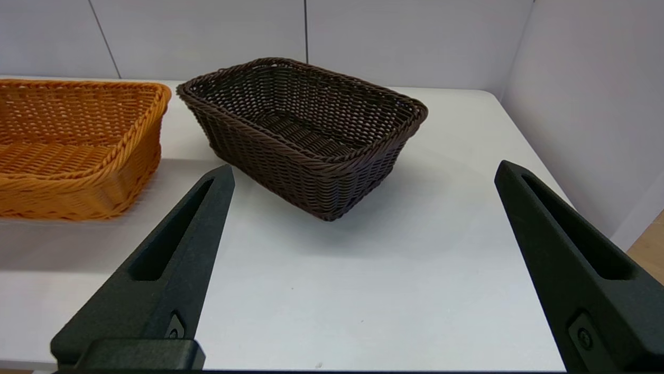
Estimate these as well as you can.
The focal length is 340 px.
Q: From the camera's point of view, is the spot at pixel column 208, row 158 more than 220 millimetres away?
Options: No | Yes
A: Yes
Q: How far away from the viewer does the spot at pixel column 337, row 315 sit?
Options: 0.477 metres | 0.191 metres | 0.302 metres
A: 0.302 metres
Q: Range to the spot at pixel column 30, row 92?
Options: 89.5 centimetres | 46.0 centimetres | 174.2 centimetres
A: 46.0 centimetres
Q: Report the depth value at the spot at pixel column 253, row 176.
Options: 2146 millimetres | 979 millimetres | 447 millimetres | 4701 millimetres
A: 447 millimetres
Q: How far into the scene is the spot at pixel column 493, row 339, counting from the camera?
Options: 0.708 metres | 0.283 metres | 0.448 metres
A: 0.283 metres
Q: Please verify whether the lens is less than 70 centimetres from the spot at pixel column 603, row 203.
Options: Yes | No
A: Yes
